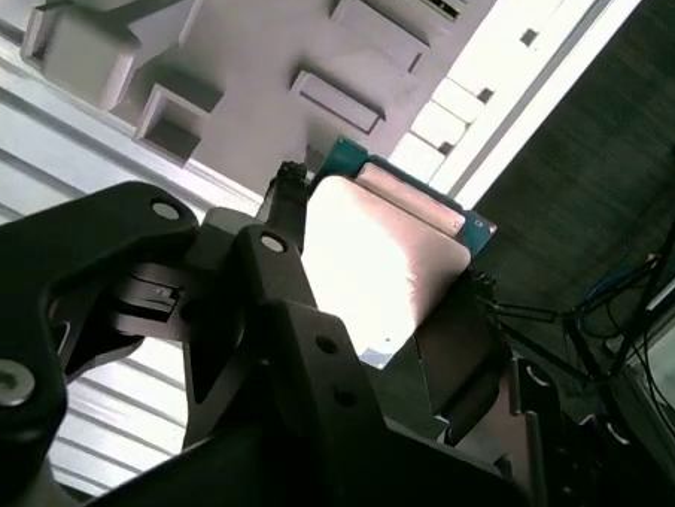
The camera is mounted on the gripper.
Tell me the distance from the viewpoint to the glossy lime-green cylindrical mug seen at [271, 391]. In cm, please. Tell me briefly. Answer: I can't spot any glossy lime-green cylindrical mug.
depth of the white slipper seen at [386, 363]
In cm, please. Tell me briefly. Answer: I don't see a white slipper.
